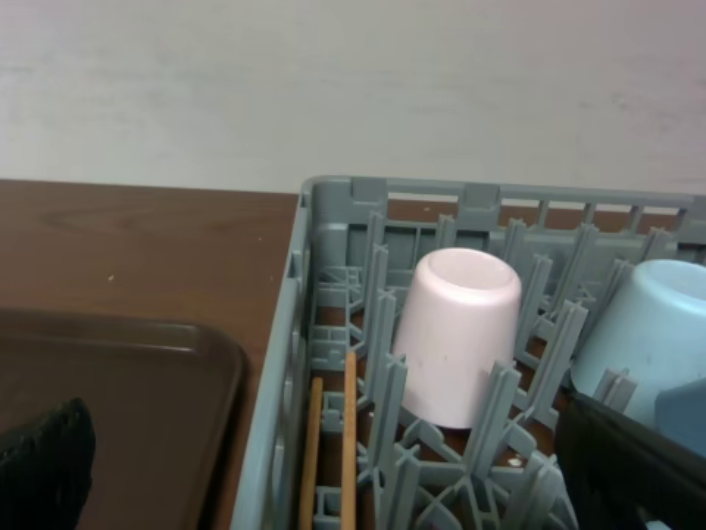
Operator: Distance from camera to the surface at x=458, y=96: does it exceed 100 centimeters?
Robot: No
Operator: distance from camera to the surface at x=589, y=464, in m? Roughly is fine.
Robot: About 0.09 meters.
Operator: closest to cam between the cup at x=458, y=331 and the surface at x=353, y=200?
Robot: The cup at x=458, y=331.
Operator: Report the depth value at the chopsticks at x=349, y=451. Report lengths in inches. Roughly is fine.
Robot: It's roughly 10 inches from the lens.
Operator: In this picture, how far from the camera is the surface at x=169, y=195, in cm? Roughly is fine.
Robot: It's 58 centimeters away.
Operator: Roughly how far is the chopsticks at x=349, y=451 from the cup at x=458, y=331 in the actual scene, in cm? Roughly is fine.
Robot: About 9 centimeters, straight-line.
